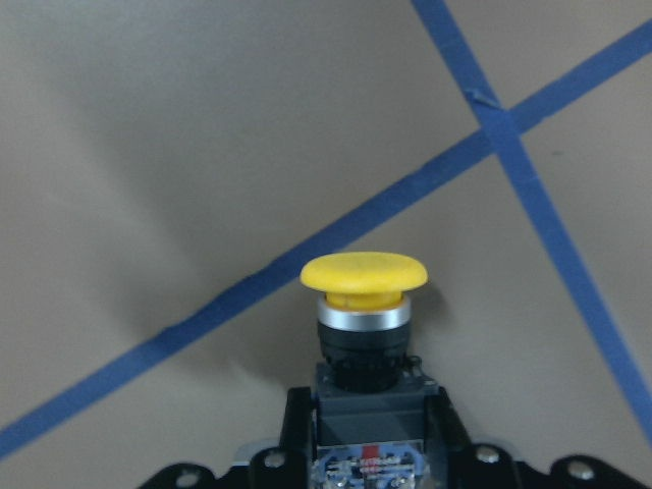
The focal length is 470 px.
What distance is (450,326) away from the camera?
17.6 cm

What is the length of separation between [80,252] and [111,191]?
0.95 inches

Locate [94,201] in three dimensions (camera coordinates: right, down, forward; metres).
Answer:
(-0.081, -0.016, 0.163)

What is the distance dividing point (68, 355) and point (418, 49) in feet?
0.538

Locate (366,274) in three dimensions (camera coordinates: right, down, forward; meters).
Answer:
(0.011, 0.009, 0.143)

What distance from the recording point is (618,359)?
0.596 ft

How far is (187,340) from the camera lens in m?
0.171

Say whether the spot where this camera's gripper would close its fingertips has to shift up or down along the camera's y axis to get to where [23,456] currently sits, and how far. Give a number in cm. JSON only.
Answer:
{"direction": "down", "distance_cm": 2.0}

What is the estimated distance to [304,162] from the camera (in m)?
0.166

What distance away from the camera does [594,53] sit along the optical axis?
0.168 m

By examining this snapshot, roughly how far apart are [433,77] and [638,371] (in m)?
0.137

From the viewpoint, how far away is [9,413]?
170 mm

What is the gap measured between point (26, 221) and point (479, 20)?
0.171 m

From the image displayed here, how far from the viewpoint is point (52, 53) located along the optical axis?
0.517 feet

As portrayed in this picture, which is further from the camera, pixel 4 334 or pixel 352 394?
pixel 4 334

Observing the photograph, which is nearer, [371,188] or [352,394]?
[352,394]

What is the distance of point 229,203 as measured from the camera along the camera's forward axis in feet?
0.545

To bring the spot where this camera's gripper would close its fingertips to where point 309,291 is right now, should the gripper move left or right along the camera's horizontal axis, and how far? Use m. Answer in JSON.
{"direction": "left", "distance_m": 0.020}

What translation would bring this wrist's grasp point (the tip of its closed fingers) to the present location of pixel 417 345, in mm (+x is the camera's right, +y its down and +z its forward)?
(21, -20, 16)

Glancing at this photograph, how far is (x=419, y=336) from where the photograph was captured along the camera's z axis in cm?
17.6

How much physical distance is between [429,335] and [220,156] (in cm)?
10.0

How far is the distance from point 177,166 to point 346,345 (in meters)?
0.084

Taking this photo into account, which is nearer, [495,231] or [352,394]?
[352,394]

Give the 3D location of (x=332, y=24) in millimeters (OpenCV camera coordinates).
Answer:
(1, -76, 162)

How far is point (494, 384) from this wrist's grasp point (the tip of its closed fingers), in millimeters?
55
